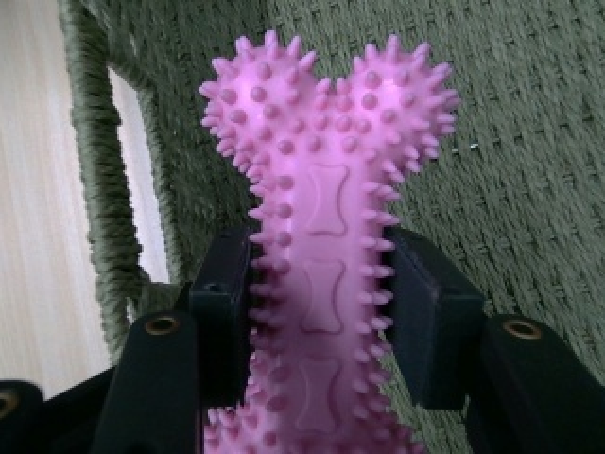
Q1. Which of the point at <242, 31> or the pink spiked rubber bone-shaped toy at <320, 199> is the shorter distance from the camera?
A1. pink spiked rubber bone-shaped toy at <320, 199>

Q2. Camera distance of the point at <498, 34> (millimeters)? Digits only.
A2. 217

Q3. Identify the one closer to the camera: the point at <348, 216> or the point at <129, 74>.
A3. point at <348, 216>

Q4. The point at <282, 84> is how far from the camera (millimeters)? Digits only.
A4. 76

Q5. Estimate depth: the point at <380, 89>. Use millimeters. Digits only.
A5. 76

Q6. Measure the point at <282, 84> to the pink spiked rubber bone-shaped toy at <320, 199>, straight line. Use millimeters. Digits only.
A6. 23

